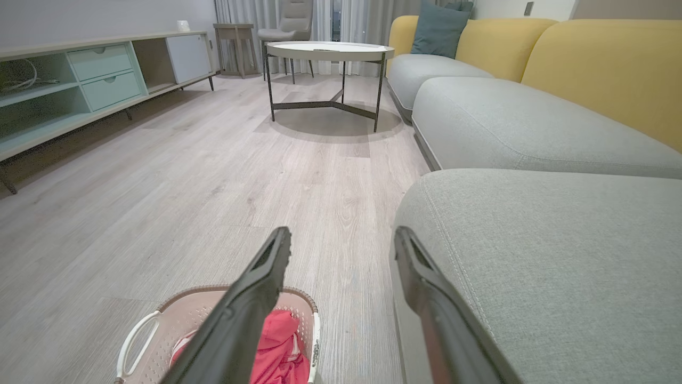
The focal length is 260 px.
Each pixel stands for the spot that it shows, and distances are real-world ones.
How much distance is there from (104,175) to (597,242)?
1682 millimetres

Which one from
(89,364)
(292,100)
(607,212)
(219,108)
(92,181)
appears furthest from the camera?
(292,100)

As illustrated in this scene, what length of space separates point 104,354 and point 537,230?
2.784 ft

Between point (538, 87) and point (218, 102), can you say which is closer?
point (538, 87)

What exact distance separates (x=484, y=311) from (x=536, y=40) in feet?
6.185

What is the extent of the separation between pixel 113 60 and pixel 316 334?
1.895 metres

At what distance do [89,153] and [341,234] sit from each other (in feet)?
4.961

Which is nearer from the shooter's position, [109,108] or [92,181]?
[92,181]

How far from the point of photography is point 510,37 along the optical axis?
5.572ft

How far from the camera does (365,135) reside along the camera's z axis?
1.683 meters

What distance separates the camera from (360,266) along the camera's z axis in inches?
30.34

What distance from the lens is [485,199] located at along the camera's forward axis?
43.3 cm

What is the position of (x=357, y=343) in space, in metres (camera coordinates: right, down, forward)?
(0.038, 0.336, 0.581)

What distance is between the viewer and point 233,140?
62.25 inches

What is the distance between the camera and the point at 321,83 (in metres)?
3.095

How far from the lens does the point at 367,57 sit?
61.07 inches

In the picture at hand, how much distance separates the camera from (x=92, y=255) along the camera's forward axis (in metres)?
0.789

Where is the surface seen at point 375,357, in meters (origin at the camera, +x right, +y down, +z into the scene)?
(0.076, 0.353, 0.557)

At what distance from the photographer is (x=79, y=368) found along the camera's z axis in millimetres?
517

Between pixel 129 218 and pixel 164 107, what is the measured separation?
160.2cm

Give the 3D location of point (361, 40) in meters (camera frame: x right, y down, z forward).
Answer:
(0.300, -2.117, 3.689)

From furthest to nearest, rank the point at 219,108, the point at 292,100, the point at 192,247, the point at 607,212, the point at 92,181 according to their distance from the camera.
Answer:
1. the point at 292,100
2. the point at 219,108
3. the point at 92,181
4. the point at 192,247
5. the point at 607,212

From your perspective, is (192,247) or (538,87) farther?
(538,87)
